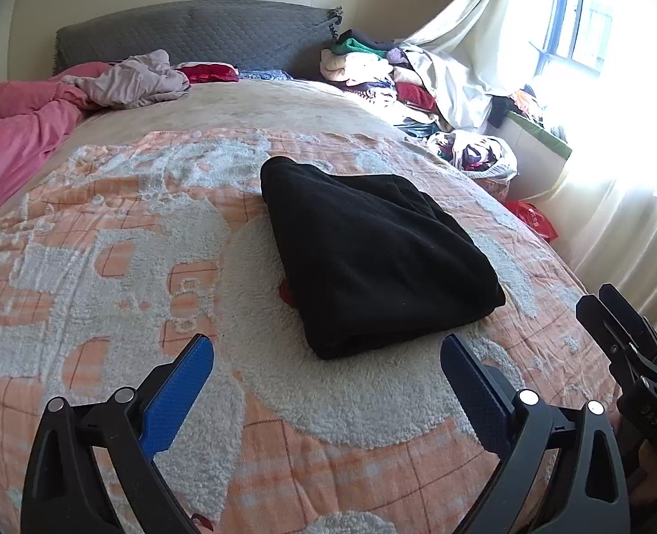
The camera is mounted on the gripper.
I'm trying to tell which is farther from the camera, pixel x=379, y=442 or the black garment seen at x=371, y=253. black garment seen at x=371, y=253
I'm trying to tell which is farther from the camera, pixel x=463, y=77 or pixel x=177, y=68. pixel x=463, y=77
I'm trying to tell which is farther from the camera, pixel x=517, y=296 or pixel x=494, y=166. pixel x=494, y=166
I'm trying to tell which is farther from the camera, pixel x=280, y=278 or pixel x=176, y=48. pixel x=176, y=48
